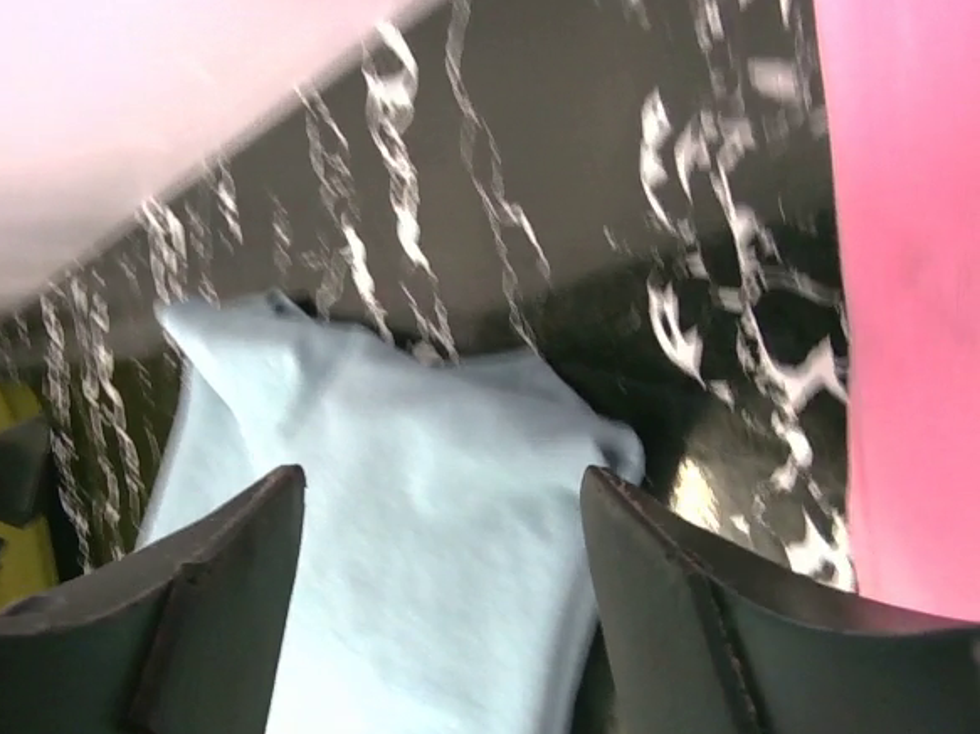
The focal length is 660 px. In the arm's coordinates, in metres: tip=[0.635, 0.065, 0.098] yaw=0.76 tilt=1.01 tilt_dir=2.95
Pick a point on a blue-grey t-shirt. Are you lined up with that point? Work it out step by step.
Blue-grey t-shirt: pixel (390, 489)
Going straight down, the gripper lands at: (584, 441)
Gap right in the image ≈ -0.065 m
Gap up in the image ≈ -0.021 m
Image right, in the arm's axes = (cos(yaw), sin(yaw)) = (cos(0.76), sin(0.76)) = (0.725, 0.689)
Image up, in the arm's axes = (-sin(yaw), cos(yaw)) = (-0.689, 0.725)
Move = gap right · image right + gap up · image up = -0.065 · (0.725, 0.689) + (-0.021) · (-0.689, 0.725) = (-0.033, -0.060) m
Target = tip + move = (0.635, 0.065) + (-0.033, -0.060) = (0.602, 0.005) m
Length of the move = √((-0.033)² + (-0.060)²) = 0.068 m
Lined up (within 0.02 m)? 0.068 ≥ 0.02, so no
